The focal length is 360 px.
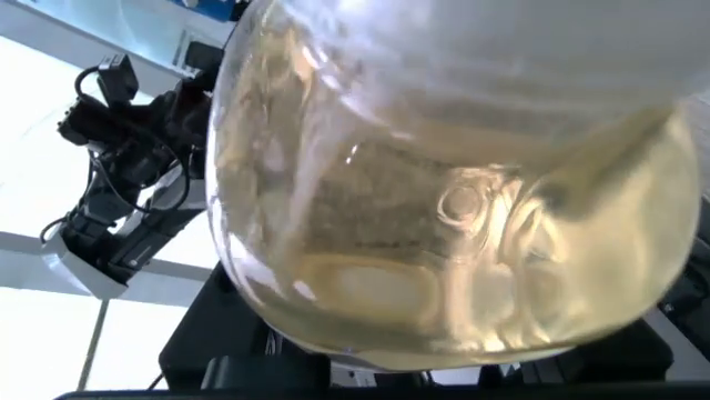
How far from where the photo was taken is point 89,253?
50.3 cm

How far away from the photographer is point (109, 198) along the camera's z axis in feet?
1.487

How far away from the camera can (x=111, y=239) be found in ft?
1.654

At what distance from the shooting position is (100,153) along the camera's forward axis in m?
0.421

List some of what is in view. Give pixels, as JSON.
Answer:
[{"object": "bottle", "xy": [445, 200]}]

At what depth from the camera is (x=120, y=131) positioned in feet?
1.362

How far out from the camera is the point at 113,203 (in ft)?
1.509

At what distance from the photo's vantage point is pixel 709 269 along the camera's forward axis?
28.85 inches
